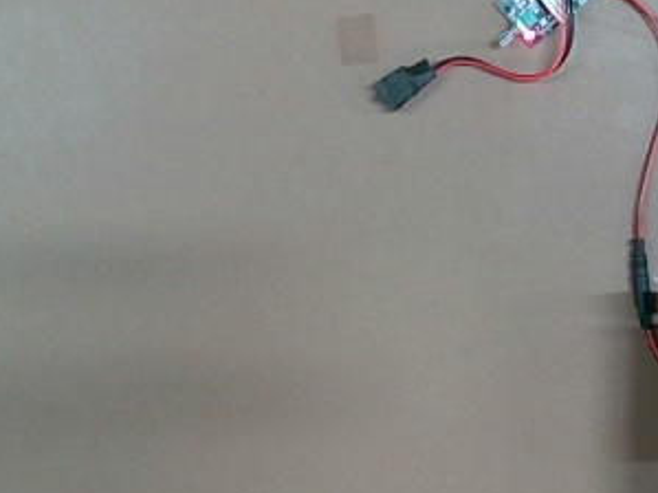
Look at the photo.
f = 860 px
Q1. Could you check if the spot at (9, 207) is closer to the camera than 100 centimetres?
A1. yes

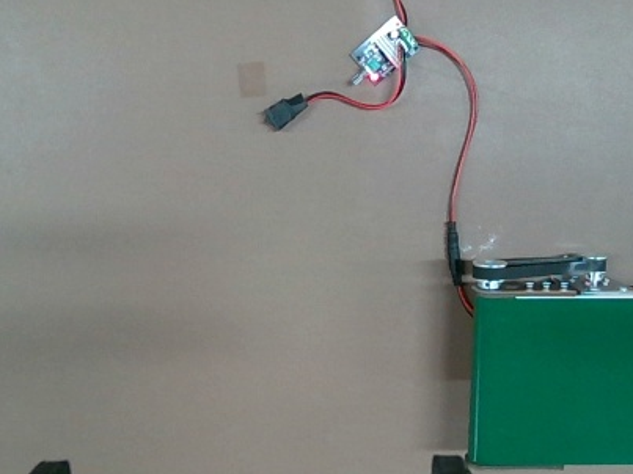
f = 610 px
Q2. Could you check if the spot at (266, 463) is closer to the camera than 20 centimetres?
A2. no

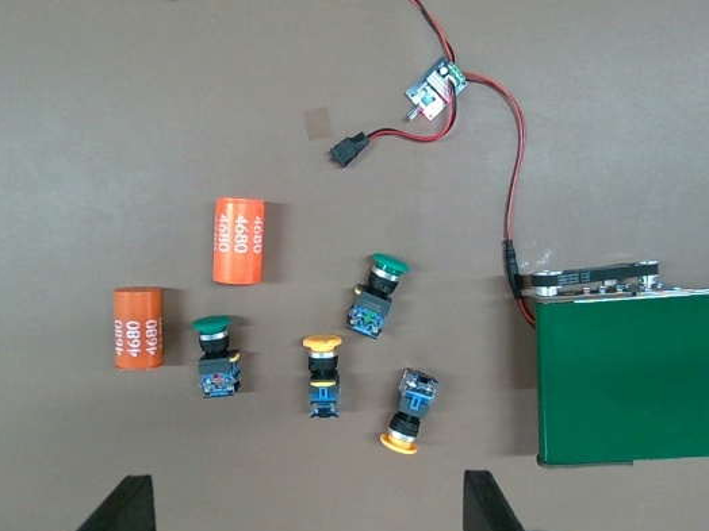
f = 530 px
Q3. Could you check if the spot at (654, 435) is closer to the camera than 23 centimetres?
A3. no

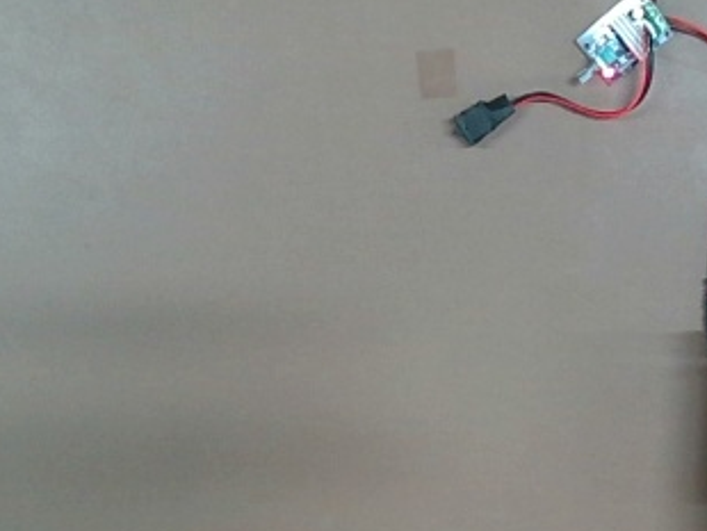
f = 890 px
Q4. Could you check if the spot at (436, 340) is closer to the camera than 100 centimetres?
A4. yes

